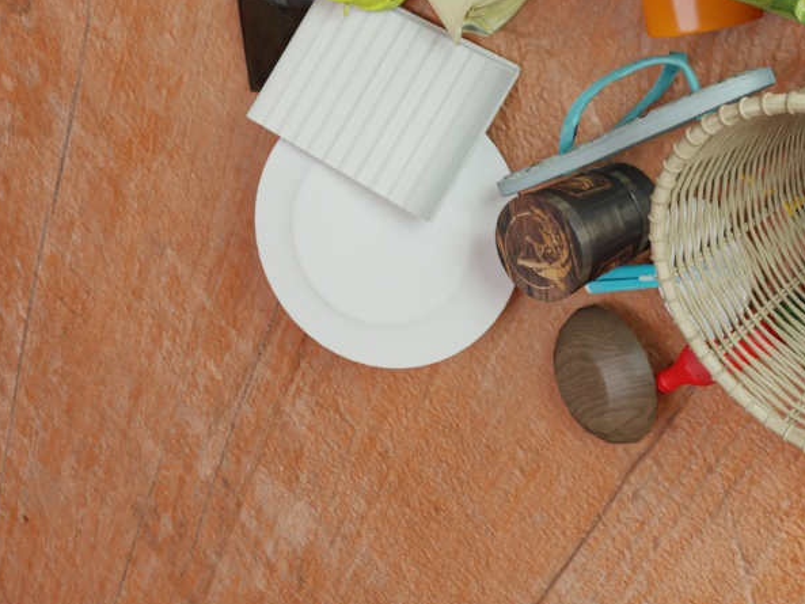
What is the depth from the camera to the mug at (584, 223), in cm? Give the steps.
Opposite edges: (496, 246), (654, 186)
Physical size across the view ~ 12.6 cm
Size in pixels = sqrt((654 - 496)**2 + (246 - 186)**2) = 169 px
Focal length ~ 1250 px
Depth = focal length * physical size / size in pixels = 1250 * 12.6 / 169 = 93.2 cm
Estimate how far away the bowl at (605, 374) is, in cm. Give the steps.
Opposite edges: (582, 307), (628, 443)
Physical size across the view ~ 11.5 cm
Size in pixels = sqrt((628 - 582)**2 + (443 - 307)**2) = 144 px
Depth = focal length * physical size / size in pixels = 1250 * 11.5 / 144 = 99.8 cm
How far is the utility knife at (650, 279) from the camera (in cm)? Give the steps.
Opposite edges: (591, 281), (706, 270)
Physical size across the view ~ 8.6 cm
Size in pixels = sqrt((706 - 591)**2 + (281 - 270)**2) = 116 px
Depth = focal length * physical size / size in pixels = 1250 * 8.6 / 116 = 92.7 cm
